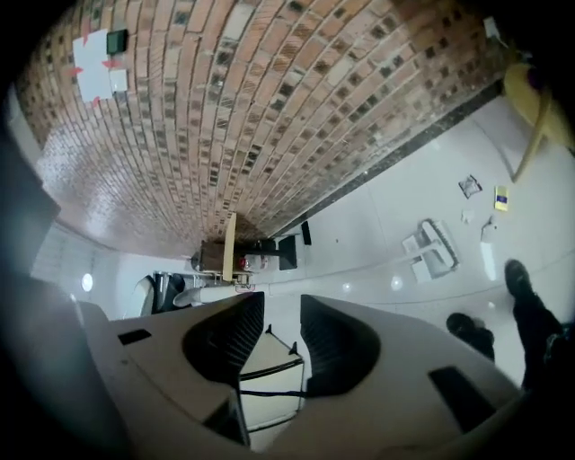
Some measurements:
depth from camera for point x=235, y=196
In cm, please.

98.2

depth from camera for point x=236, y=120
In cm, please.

46.0

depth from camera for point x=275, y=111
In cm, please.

44.0

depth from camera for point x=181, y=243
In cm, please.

222.8

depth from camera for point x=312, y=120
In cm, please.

47.7

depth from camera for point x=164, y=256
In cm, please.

361.2

